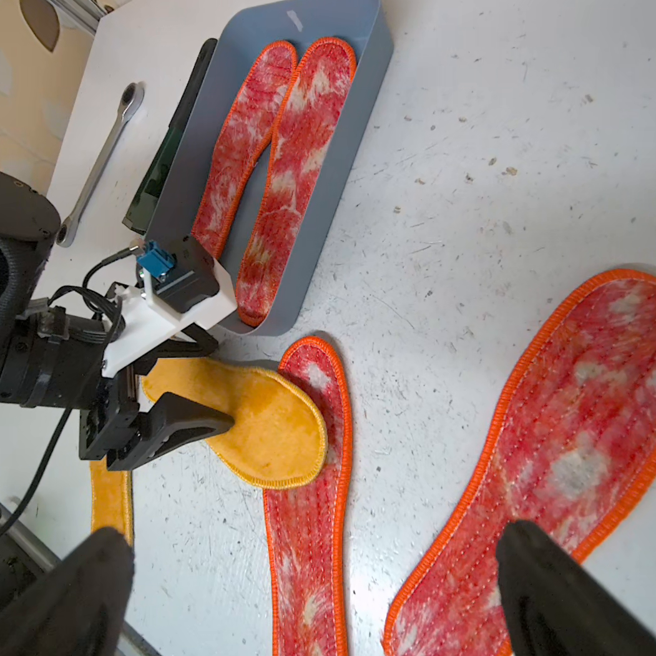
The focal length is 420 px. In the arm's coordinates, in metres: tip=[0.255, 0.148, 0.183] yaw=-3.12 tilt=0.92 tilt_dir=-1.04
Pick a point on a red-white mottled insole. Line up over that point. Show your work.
Red-white mottled insole: at (597, 390)
Where the gripper would land: (474, 498)
Gap right in the picture ≈ 0.065 m
Gap up in the picture ≈ 0.051 m
Picture right, in the arm's axes = (cos(yaw), sin(yaw)) = (cos(-3.12), sin(-3.12)) = (-1.000, -0.022)
Picture up, in the arm's axes = (-sin(yaw), cos(yaw)) = (0.022, -1.000)
Move = gap right * picture right + gap up * picture up = 0.065 * (-1.000, -0.022) + 0.051 * (0.022, -1.000) = (-0.064, -0.052) m
Goal = tip + move = (0.255, 0.148) + (-0.064, -0.052) = (0.191, 0.096) m
Distance to move = sqrt((-0.064)^2 + (-0.052)^2) = 0.082 m
Lined up to begin with (within 0.02 m)? 0.082 >= 0.02, so no
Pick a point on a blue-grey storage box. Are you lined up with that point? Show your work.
Blue-grey storage box: at (343, 13)
Where the gripper would land: (474, 498)
Gap right in the picture ≈ -0.059 m
Gap up in the picture ≈ 0.345 m
Picture right, in the arm's axes = (cos(yaw), sin(yaw)) = (cos(-3.12), sin(-3.12)) = (-1.000, -0.022)
Picture up, in the arm's axes = (-sin(yaw), cos(yaw)) = (0.022, -1.000)
Move = gap right * picture right + gap up * picture up = -0.059 * (-1.000, -0.022) + 0.345 * (0.022, -1.000) = (0.067, -0.344) m
Goal = tip + move = (0.255, 0.148) + (0.067, -0.344) = (0.322, -0.196) m
Distance to move = sqrt(0.067^2 + (-0.344)^2) = 0.350 m
Lined up (within 0.02 m)? 0.350 >= 0.02, so no
